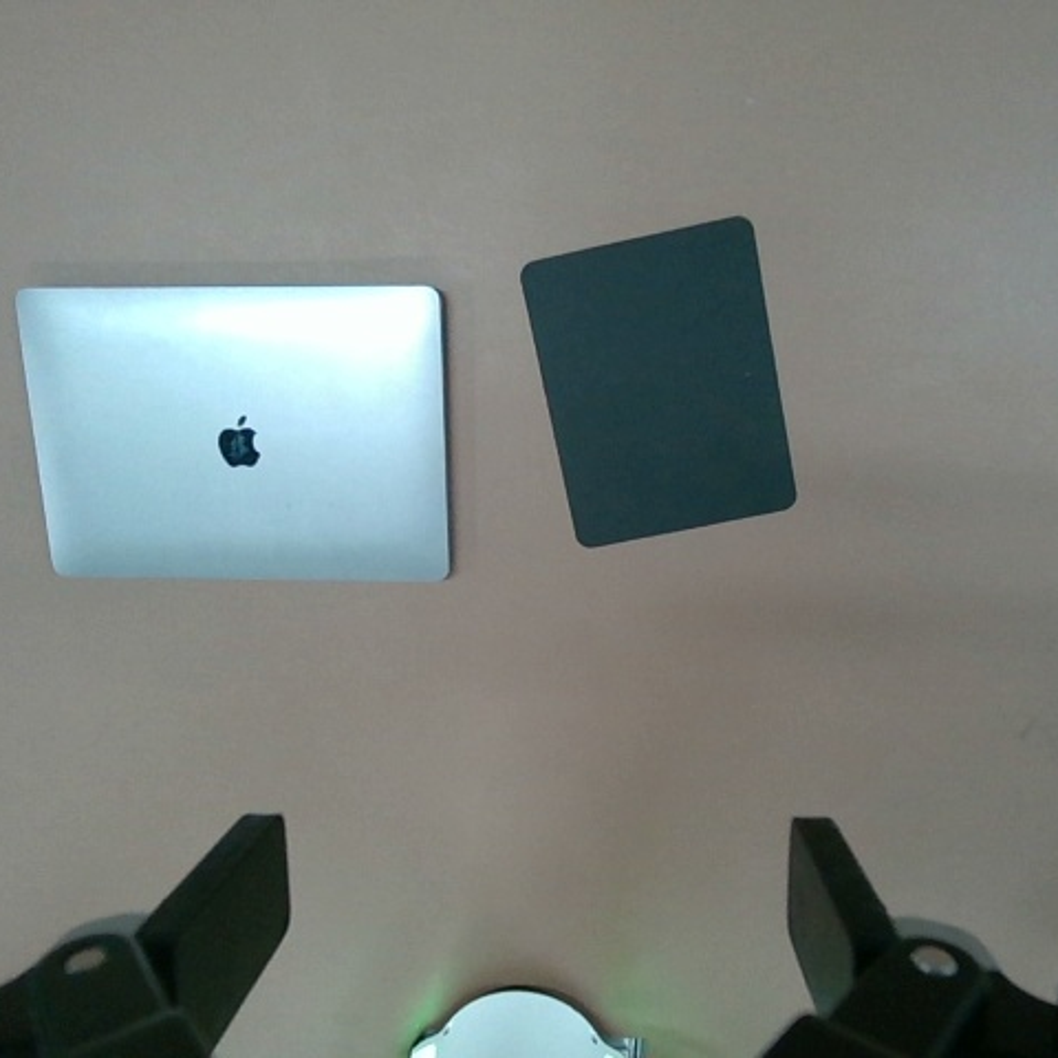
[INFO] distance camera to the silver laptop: 614 mm.
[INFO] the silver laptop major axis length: 302 mm.
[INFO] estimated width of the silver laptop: 208 mm.
